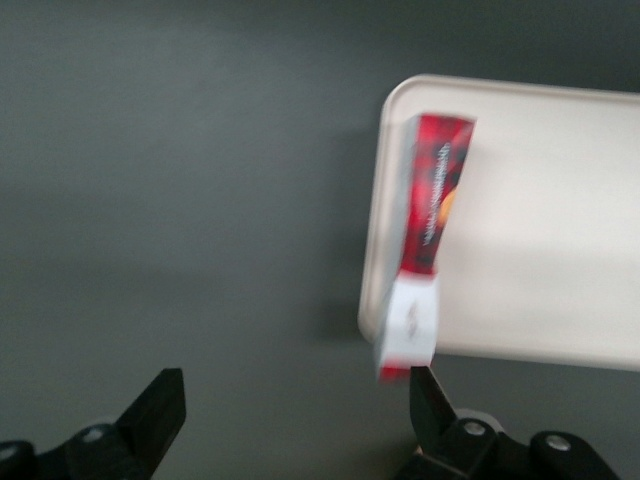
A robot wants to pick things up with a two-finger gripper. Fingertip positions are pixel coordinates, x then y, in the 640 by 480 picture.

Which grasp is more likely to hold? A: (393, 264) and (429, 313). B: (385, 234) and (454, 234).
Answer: B

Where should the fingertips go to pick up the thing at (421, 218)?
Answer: [[388, 248], [443, 255]]

